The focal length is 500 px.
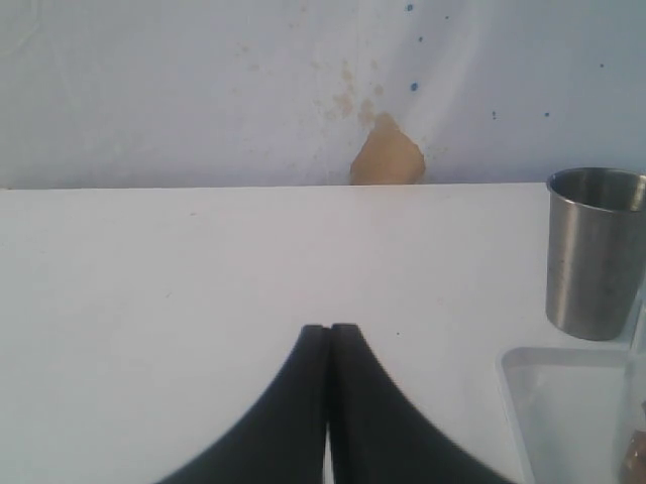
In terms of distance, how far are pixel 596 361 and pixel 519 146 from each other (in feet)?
1.348

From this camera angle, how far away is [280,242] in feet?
1.936

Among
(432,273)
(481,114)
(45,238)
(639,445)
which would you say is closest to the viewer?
(639,445)

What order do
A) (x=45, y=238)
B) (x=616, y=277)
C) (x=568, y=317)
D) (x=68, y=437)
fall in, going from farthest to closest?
(x=45, y=238), (x=568, y=317), (x=616, y=277), (x=68, y=437)

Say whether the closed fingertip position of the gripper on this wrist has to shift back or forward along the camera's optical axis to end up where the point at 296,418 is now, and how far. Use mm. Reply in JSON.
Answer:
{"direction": "back", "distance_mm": 44}

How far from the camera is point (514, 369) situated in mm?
381

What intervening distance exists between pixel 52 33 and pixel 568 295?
71.2cm

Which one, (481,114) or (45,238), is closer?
(45,238)

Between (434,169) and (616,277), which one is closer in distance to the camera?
(616,277)

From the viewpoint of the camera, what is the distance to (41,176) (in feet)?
2.590

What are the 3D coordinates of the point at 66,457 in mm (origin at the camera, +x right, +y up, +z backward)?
(-167, -155, -327)

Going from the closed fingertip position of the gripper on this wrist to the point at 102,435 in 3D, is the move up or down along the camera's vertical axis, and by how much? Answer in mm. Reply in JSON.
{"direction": "down", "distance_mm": 116}

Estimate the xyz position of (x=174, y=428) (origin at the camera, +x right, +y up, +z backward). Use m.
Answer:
(-0.102, -0.144, -0.346)

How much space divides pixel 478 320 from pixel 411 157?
13.72 inches

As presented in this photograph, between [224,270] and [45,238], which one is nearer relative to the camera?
[224,270]

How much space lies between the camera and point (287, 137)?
741mm

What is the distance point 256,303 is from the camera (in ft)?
1.569

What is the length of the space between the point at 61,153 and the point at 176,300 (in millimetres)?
424

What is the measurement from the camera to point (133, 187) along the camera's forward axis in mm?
791

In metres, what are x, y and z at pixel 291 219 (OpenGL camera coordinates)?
(-0.040, 0.001, -0.647)

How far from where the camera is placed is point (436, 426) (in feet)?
1.115

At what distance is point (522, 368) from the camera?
38.3 centimetres

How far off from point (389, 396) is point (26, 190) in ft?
2.753

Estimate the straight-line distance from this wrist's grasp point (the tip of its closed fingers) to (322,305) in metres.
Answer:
0.355

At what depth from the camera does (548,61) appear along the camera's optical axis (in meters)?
0.669

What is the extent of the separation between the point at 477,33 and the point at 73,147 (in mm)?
609

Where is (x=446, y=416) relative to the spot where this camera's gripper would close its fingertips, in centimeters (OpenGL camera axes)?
(8.5, -10.5, -22.7)
